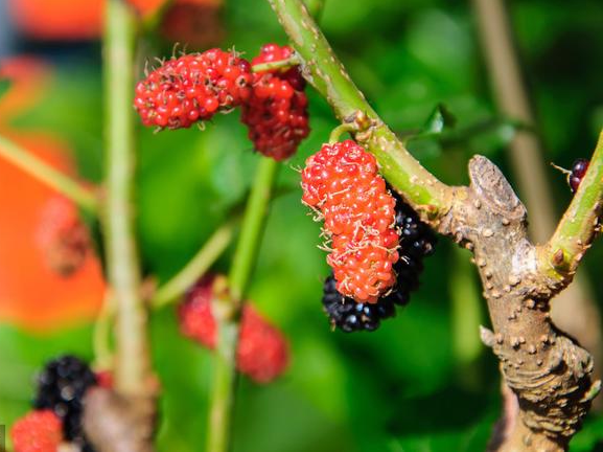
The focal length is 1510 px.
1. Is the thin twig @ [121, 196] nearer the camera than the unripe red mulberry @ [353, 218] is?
No.
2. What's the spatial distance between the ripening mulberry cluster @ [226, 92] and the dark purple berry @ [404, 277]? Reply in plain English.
Measured in 3D, the distance from the ripening mulberry cluster @ [226, 92] to the dark purple berry @ [404, 277] is 4.0 centimetres.
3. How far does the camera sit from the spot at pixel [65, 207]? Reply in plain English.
The camera sees the spot at pixel [65, 207] at a depth of 36.7 centimetres.
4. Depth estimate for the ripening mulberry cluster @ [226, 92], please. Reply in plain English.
The distance between the lens and the ripening mulberry cluster @ [226, 92] is 23.0 centimetres.
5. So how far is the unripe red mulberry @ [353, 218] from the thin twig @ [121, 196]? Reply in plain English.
The vector from the unripe red mulberry @ [353, 218] to the thin twig @ [121, 196] has a length of 8.4 centimetres.
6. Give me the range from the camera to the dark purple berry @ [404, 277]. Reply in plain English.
Along the camera's viewing axis, the dark purple berry @ [404, 277] is 23.7 centimetres out.
